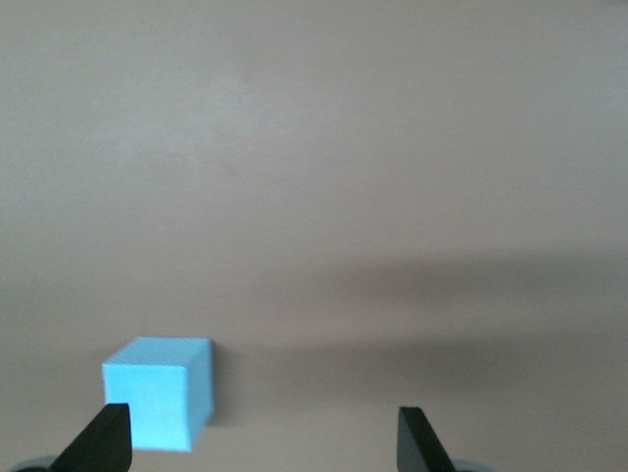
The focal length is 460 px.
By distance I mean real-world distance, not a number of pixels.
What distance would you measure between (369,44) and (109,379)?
0.290m

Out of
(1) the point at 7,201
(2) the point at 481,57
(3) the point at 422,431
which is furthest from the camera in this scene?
(1) the point at 7,201

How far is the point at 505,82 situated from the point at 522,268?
133 millimetres

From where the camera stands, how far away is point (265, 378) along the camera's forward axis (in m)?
0.354

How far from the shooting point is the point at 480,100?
32.6cm

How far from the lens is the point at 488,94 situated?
0.325 m

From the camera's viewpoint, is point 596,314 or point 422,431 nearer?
point 422,431

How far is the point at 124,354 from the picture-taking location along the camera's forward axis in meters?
0.311

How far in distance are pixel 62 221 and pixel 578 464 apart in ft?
1.449

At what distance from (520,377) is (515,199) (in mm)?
134

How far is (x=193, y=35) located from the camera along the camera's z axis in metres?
0.330

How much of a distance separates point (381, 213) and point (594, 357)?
0.192 m

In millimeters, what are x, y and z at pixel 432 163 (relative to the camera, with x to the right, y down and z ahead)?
(85, -52, 332)

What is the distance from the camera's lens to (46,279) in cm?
35.4

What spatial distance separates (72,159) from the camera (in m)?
0.343

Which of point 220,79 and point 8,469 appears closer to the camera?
point 220,79

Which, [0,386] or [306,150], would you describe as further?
[0,386]

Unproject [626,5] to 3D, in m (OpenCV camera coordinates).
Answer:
(0.209, -0.154, 0.315)

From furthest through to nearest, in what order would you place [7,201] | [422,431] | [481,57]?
[7,201] → [481,57] → [422,431]

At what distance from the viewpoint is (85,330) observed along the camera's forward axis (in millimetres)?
356

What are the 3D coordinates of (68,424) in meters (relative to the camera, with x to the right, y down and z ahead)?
(-0.205, 0.157, 0.365)

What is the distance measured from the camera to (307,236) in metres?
0.341

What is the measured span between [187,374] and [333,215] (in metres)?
0.151
